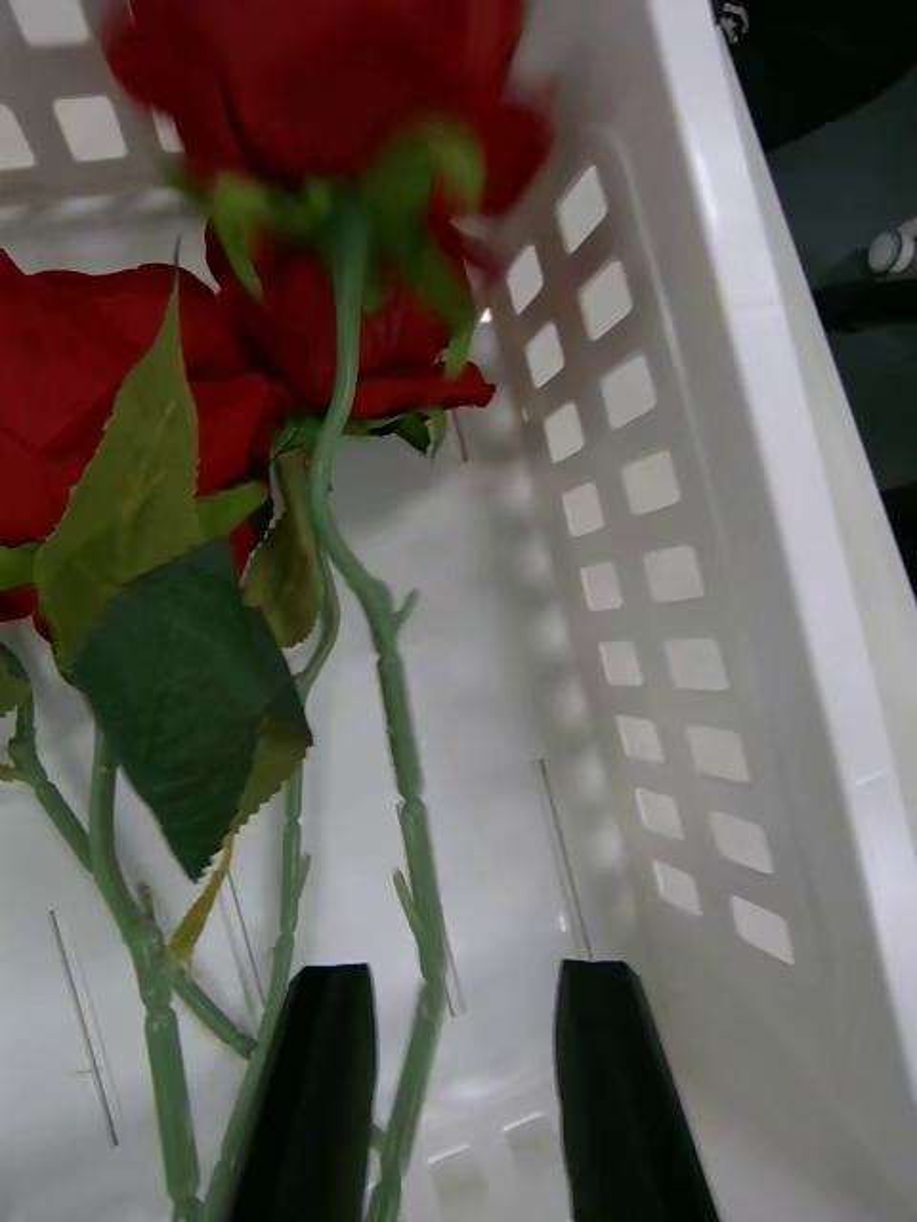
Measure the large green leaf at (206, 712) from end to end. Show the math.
Actual size ≈ 3.9 cm
Opposite edges: (134, 580), (257, 807)
Size in the image = sqrt((257 - 134)^2 + (807 - 580)^2) = 258 px
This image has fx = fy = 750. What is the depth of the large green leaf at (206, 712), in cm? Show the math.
Distance = focal length * actual size / size in the image = 750 * 3.9 / 258 = 11.3 cm
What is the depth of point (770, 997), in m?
0.21
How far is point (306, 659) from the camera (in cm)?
23.5
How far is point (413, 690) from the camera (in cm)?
24.5
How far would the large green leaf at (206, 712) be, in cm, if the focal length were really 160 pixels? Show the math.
Distance = focal length * actual size / size in the image = 160 * 3.9 / 258 = 2.4 cm
